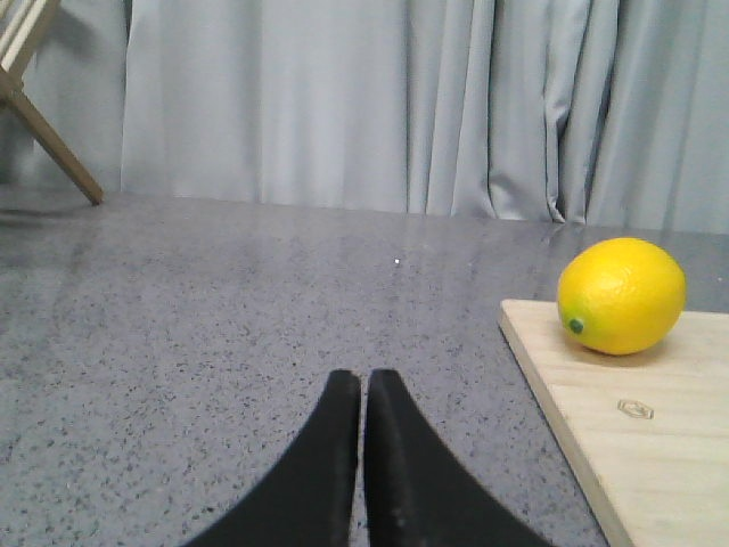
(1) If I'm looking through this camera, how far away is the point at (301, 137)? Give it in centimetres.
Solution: I'd estimate 72.2 centimetres.
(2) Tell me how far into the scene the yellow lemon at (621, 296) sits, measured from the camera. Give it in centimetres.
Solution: Depth: 31.7 centimetres.
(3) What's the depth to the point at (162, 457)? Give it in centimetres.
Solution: 26.1 centimetres, roughly.
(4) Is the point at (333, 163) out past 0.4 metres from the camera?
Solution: yes
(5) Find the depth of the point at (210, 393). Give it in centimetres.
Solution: I'd estimate 31.2 centimetres.
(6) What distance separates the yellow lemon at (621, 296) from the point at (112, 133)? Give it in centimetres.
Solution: I get 63.5 centimetres.
